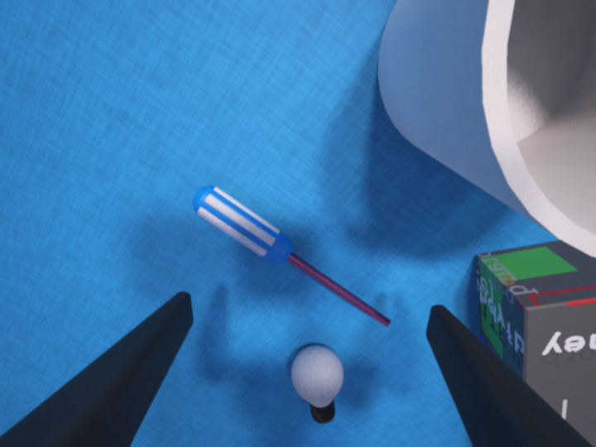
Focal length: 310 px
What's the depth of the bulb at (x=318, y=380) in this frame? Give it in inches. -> around 6.0 in
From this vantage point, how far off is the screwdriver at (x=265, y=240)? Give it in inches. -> around 5.4 in
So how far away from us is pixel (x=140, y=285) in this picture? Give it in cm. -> around 17.0 cm
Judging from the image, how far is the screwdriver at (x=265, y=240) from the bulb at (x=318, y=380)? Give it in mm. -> around 75 mm
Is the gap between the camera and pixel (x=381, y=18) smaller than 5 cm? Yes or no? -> no
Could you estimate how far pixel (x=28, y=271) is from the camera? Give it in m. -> around 0.172 m
